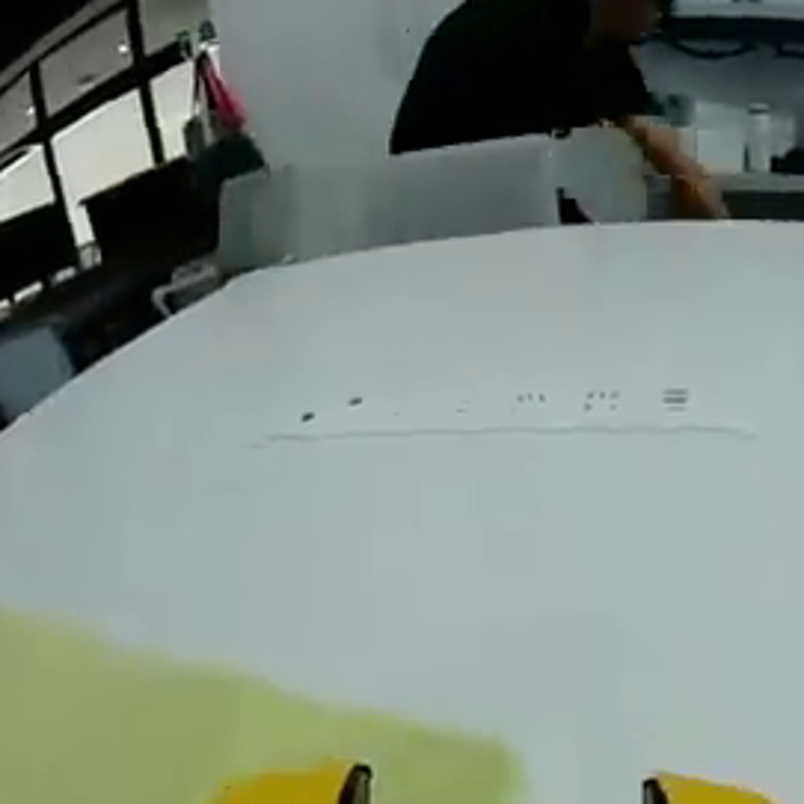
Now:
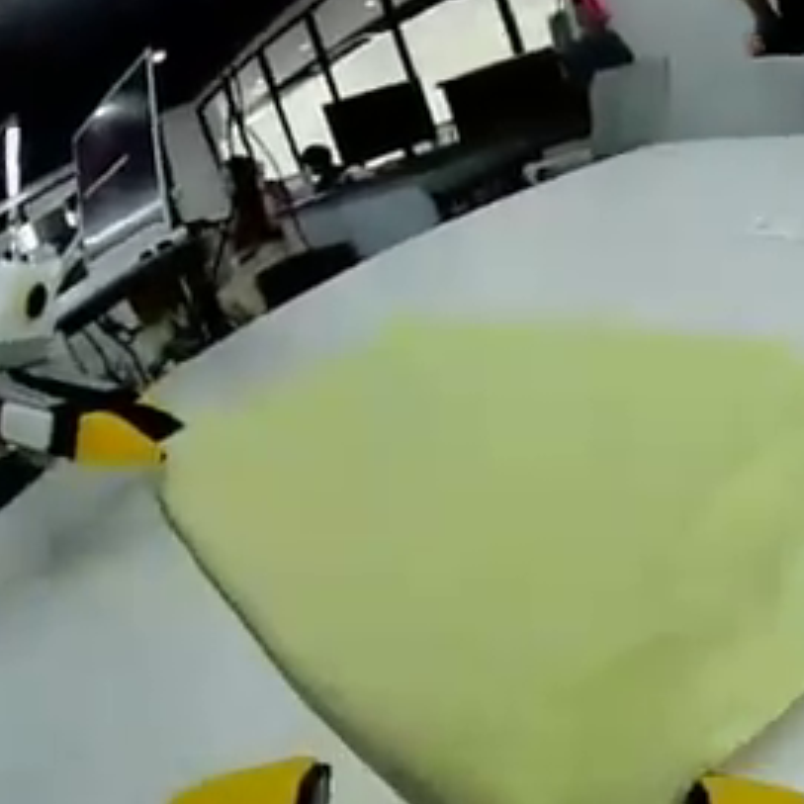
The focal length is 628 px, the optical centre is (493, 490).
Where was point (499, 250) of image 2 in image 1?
[73, 452]
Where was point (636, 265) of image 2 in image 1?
[191, 481]
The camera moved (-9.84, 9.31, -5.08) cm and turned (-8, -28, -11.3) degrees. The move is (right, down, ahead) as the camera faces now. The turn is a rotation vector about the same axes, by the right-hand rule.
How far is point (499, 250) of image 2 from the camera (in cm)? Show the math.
Match in image 1: (73, 452)
Lens distortion: too large to triangulate
Estimated depth: about 60.4 cm
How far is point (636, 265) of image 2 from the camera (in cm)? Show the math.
Match in image 1: (191, 481)
Lens distortion: too large to triangulate
Estimated depth: about 44.4 cm
